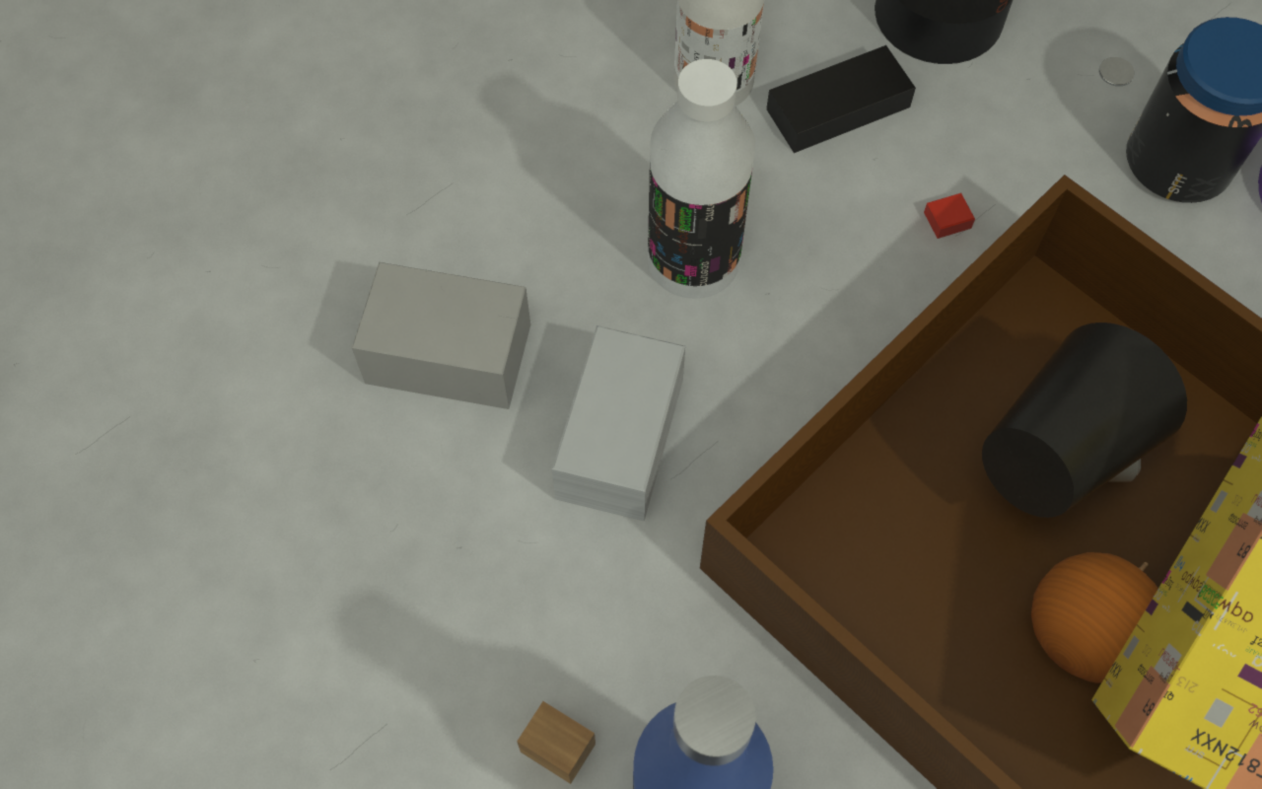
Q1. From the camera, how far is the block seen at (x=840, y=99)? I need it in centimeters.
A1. roughly 90.6 centimetres

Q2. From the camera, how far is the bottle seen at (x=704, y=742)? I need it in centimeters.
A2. roughly 51.8 centimetres

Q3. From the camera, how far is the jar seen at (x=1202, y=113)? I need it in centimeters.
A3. roughly 82.2 centimetres

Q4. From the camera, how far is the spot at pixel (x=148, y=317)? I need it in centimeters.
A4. roughly 86.0 centimetres

